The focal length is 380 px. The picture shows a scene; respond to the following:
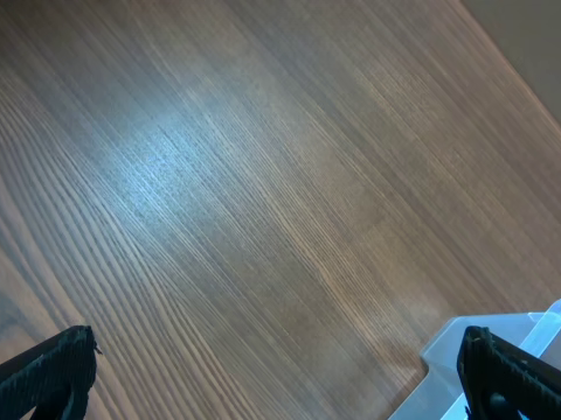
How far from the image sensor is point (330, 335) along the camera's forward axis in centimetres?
37.0

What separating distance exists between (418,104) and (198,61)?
256 millimetres

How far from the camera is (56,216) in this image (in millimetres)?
342

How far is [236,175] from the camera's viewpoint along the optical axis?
1.259 feet

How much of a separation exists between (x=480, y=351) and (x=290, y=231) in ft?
0.98

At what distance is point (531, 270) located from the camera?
1.410ft

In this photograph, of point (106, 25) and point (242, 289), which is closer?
point (242, 289)

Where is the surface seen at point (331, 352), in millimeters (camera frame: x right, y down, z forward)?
(49, 139, 366)

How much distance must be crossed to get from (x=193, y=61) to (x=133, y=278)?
0.23 m

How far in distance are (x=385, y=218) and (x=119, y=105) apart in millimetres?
295

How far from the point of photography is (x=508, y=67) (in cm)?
48.5

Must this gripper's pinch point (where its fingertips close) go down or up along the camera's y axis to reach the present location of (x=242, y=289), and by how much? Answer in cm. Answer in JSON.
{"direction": "down", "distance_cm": 4.2}

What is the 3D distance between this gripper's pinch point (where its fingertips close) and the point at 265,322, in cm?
27.5

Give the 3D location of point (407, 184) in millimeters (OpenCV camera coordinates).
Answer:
(141, -28, 420)

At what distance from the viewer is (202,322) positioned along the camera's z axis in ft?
1.14

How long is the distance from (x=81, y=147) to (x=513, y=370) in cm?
38.0

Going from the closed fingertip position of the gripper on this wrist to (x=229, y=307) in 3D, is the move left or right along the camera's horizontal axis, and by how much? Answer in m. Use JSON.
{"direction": "left", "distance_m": 0.047}

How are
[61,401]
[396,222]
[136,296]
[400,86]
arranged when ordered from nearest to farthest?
1. [61,401]
2. [136,296]
3. [396,222]
4. [400,86]

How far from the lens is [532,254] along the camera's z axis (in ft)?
1.43

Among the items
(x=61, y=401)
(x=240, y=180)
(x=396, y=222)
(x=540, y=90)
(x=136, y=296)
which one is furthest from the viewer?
(x=540, y=90)

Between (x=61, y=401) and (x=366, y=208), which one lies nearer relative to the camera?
(x=61, y=401)

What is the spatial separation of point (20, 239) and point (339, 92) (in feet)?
1.15

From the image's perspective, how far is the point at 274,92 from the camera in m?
0.41

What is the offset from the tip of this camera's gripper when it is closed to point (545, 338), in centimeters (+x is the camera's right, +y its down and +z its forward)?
(19.1, 5.9, 17.4)

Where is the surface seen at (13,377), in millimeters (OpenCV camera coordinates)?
(-48, 30, 67)

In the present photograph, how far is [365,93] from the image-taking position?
0.43 m
